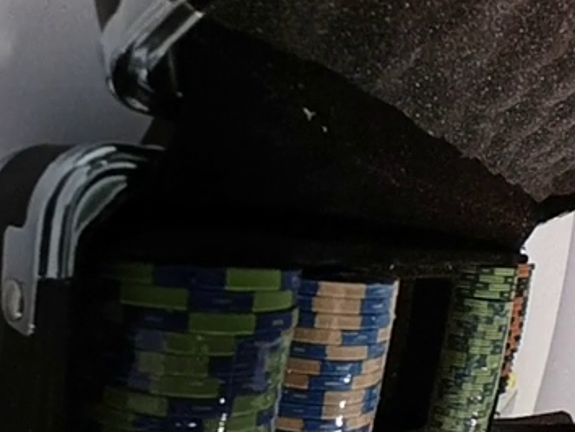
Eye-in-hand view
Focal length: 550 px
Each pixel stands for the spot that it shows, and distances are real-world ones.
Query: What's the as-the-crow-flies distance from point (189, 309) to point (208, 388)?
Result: 1.3 cm
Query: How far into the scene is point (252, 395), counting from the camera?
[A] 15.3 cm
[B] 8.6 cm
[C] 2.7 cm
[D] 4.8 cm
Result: [B]
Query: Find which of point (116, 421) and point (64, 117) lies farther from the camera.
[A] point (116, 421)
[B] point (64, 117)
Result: [B]
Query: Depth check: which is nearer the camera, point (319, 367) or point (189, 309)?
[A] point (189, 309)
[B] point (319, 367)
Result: [A]
